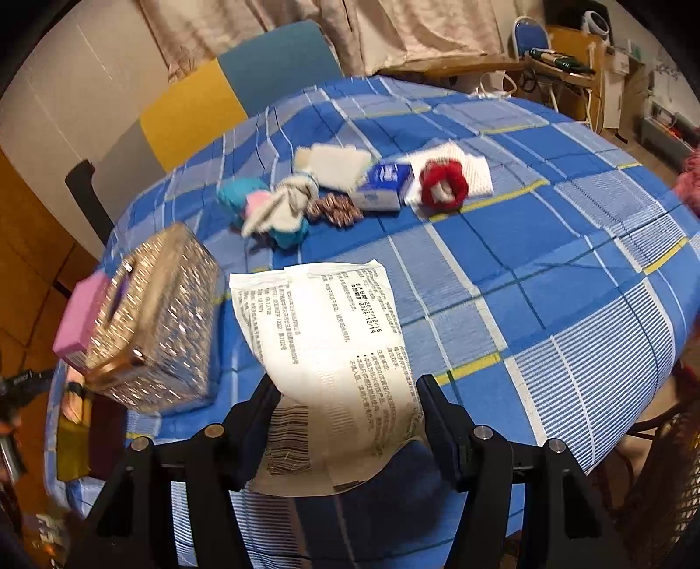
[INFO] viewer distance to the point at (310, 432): 9.1cm.
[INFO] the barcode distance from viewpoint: 9.1cm.
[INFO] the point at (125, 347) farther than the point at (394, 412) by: 4.9cm.
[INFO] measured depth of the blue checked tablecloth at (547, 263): 17.9cm.
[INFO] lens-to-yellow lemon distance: Not found.
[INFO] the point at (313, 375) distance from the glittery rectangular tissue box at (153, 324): 15.0cm.
